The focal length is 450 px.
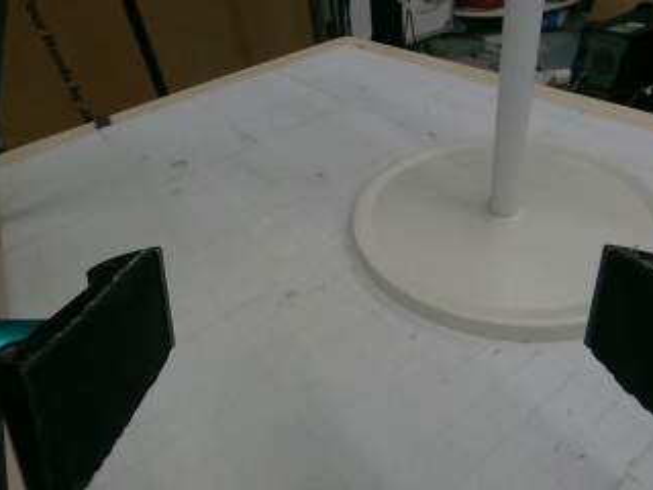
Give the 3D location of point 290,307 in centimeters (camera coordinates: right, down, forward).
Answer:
(-2.2, 3.9, 27.6)

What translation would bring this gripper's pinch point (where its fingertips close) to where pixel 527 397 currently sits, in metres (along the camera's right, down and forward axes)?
(0.086, 0.066, 0.097)

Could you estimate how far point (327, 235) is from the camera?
0.327 meters

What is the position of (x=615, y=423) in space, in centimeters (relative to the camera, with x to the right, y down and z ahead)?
(12.8, 7.9, 19.4)

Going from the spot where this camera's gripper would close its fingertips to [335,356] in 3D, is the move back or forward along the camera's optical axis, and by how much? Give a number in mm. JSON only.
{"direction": "forward", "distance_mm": 131}

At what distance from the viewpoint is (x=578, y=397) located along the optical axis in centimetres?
20.6

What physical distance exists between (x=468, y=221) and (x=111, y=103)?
5.115 feet

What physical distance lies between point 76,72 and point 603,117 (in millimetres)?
1550

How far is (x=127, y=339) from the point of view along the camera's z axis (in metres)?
0.076

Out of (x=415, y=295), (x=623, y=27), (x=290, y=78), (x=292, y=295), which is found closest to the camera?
(x=415, y=295)

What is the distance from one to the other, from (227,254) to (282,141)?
0.573ft

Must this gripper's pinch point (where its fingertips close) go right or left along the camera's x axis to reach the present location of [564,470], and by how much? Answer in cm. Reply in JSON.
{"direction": "right", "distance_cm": 8.9}

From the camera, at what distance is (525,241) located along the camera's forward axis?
27.5 cm

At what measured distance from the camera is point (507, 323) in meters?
0.230

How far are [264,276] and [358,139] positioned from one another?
0.655 feet

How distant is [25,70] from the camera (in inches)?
54.49

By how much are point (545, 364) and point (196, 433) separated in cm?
17.7

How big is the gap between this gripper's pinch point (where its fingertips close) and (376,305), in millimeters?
159

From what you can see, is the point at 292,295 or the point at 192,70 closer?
the point at 292,295

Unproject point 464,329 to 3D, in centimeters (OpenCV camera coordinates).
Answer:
(7.5, 4.6, 24.1)

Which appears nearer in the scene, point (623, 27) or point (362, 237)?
point (362, 237)

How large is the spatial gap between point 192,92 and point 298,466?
21.39 inches

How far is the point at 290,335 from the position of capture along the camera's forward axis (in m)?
0.259

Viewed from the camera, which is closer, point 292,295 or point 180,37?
point 292,295

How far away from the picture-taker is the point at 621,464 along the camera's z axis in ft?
0.593

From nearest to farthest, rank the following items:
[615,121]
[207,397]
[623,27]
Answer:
[207,397]
[615,121]
[623,27]

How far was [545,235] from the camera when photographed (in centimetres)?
27.7
